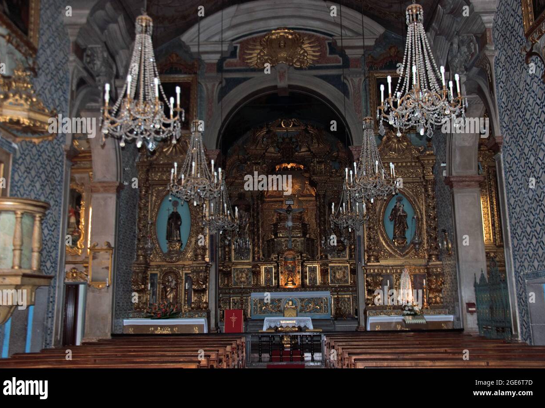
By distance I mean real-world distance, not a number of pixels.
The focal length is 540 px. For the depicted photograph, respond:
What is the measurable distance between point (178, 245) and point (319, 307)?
5287 mm

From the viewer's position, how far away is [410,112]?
700 cm

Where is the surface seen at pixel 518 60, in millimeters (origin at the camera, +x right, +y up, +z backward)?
(3807, 2225, -8424)

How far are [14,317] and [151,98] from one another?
3.70 meters

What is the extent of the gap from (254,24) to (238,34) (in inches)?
20.2

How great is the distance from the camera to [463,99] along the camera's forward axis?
6.78 metres

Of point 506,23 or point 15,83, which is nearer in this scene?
point 15,83

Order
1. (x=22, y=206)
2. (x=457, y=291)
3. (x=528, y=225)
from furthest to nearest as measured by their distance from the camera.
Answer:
(x=457, y=291)
(x=528, y=225)
(x=22, y=206)

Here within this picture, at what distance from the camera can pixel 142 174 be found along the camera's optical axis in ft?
46.9

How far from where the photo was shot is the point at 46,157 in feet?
28.5

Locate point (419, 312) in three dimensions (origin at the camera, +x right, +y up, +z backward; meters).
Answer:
(3.34, -2.48, -12.38)

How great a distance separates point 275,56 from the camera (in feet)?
48.7

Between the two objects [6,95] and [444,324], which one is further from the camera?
[444,324]

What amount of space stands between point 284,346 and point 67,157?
7665 mm

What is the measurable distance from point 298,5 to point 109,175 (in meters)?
6.80

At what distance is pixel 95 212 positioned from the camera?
12286mm

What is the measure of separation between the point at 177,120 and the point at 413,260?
28.9 feet

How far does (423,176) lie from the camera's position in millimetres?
14175

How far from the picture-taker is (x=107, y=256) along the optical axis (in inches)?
475

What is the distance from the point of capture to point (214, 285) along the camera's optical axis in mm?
14027

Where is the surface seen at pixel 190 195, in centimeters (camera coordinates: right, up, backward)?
(-146, 15, -964)

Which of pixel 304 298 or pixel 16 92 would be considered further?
pixel 304 298

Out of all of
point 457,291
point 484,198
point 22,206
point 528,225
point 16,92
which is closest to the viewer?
point 22,206
